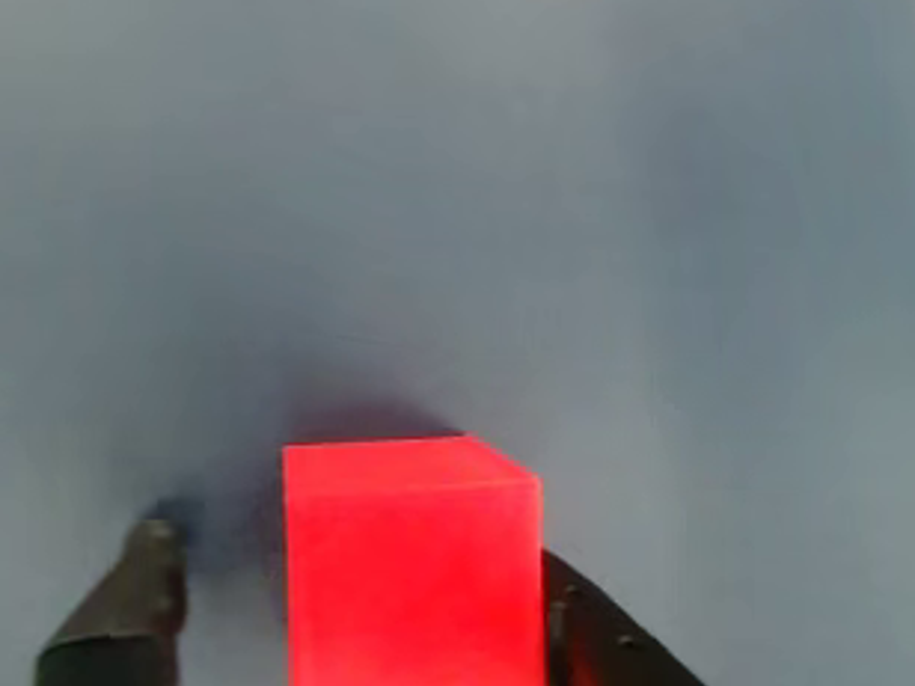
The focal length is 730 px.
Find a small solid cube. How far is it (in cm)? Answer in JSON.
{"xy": [414, 598], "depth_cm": 10.4}
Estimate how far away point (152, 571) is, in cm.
11.2
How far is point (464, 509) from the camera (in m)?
0.106
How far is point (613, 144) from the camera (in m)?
0.148
